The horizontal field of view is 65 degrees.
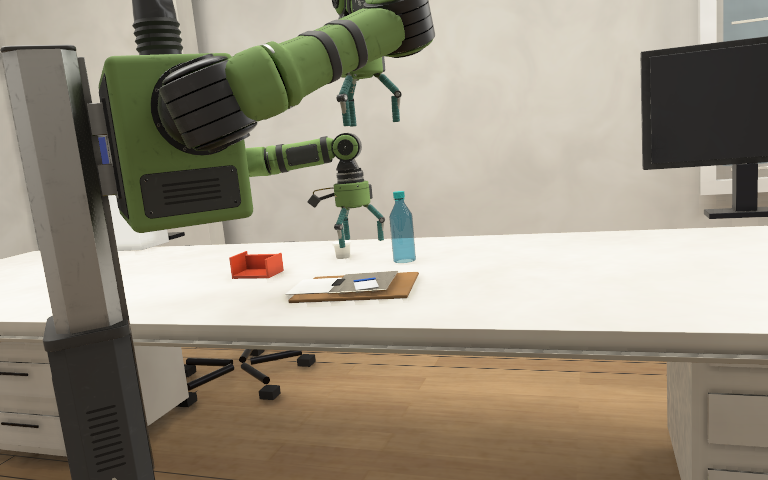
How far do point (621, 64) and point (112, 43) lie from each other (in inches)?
118.35

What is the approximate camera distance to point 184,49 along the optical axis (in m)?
3.651

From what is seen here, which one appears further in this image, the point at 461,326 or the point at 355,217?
the point at 355,217

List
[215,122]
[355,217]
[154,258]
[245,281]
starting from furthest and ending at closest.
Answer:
[355,217] > [154,258] > [245,281] > [215,122]

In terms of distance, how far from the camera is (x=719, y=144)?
191.9 centimetres

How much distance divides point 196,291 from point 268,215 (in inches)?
93.41

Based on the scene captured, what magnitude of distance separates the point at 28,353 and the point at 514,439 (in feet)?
5.777

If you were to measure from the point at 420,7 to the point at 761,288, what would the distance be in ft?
2.893

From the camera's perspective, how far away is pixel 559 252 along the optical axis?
1.672m

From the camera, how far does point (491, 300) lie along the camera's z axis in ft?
4.194

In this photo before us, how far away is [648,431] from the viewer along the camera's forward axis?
2.124 metres

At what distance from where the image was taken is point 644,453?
199.1 centimetres

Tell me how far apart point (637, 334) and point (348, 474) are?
130.7 centimetres

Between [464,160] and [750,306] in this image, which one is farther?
[464,160]

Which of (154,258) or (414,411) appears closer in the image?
(154,258)

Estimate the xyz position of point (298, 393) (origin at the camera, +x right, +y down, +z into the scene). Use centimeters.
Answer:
(-38.4, 68.9, 272.3)

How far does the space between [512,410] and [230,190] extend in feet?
6.066

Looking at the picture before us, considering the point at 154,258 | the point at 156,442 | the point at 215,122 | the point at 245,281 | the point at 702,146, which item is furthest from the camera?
the point at 156,442

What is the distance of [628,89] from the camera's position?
3.146 m

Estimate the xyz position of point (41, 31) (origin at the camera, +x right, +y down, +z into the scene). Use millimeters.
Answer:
(-2219, -1351, 3932)

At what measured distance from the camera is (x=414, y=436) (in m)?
2.242

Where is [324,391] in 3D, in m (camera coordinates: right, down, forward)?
(-0.267, 0.679, 2.718)

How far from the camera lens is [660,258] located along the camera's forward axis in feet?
4.922
